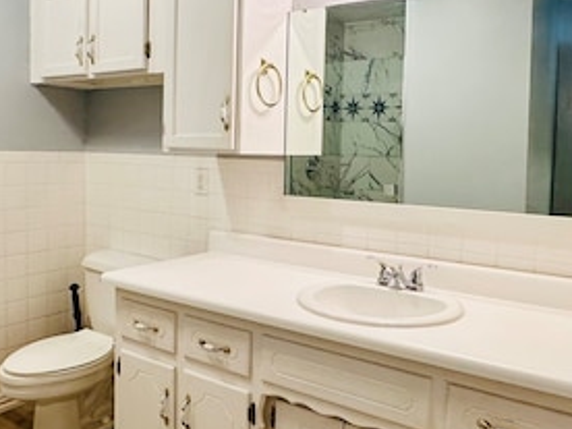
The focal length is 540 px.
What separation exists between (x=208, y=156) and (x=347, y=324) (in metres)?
1.20

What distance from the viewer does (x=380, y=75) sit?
197 cm

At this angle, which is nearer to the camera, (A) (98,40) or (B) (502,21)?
(B) (502,21)

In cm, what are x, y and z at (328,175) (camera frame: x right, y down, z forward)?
(16, -16, 209)

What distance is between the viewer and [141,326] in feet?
6.14

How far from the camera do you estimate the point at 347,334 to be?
140cm

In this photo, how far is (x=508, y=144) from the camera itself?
5.67ft

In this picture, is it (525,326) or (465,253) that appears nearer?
(525,326)

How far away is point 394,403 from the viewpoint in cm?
140

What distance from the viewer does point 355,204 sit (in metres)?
2.03

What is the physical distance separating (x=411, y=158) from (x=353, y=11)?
23.5 inches

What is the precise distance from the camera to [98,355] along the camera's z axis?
7.61 ft

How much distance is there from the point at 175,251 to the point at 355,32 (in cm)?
129

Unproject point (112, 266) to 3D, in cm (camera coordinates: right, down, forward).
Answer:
(-86, 24, 261)

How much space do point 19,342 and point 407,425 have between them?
84.2 inches

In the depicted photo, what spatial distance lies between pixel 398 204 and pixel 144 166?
1330 millimetres

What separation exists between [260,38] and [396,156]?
669 millimetres

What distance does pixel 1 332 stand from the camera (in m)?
2.64

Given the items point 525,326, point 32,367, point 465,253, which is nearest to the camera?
point 525,326

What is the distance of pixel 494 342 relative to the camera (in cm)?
135

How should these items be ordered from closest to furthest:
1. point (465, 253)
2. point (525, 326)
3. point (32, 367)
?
point (525, 326) → point (465, 253) → point (32, 367)

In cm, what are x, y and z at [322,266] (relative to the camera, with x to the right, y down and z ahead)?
(13, 19, 205)

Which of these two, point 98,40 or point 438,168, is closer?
point 438,168
